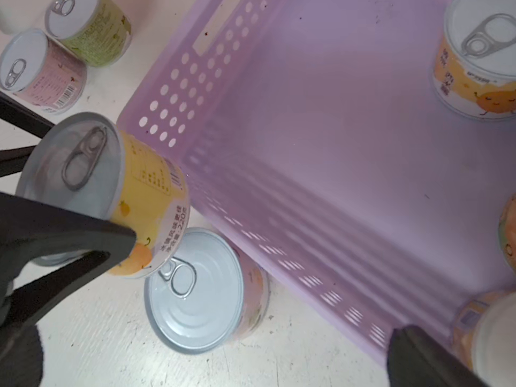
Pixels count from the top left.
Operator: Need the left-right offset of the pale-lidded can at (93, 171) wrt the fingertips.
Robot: 65 mm to the left
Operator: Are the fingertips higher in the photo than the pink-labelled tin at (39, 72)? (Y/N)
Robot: N
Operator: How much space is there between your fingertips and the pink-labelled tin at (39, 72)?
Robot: 376 mm
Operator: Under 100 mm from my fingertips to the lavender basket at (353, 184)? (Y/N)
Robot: N
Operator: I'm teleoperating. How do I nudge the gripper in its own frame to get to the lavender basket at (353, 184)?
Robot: 104 mm to the right, then 68 mm down, then 179 mm forward
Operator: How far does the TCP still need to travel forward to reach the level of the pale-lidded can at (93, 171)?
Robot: 93 mm
